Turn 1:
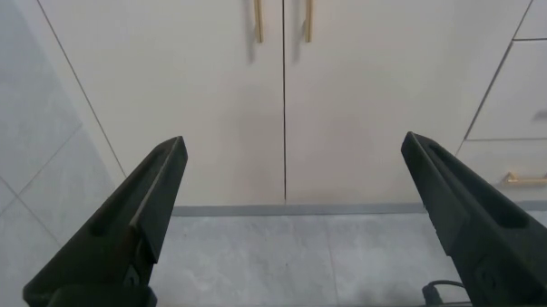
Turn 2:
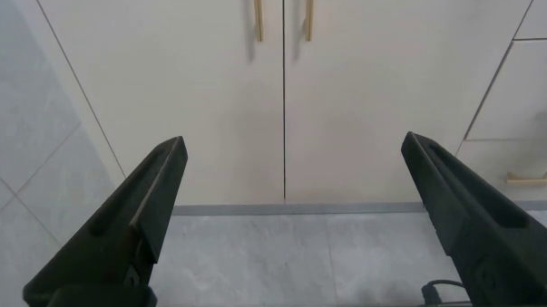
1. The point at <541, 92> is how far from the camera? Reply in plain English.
The point at <541, 92> appears at a camera distance of 59.5 cm.
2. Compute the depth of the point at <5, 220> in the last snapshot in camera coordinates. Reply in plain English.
Along the camera's viewing axis, the point at <5, 220> in the last snapshot is 44.8 cm out.
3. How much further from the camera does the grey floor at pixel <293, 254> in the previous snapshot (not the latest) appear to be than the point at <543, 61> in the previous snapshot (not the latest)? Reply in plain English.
Measured from the camera, the grey floor at pixel <293, 254> in the previous snapshot (not the latest) sits behind the point at <543, 61> in the previous snapshot (not the latest) by 26.3 cm.
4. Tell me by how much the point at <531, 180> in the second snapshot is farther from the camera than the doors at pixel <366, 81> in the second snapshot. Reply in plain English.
The point at <531, 180> in the second snapshot is farther from the camera than the doors at pixel <366, 81> in the second snapshot by 18.2 cm.
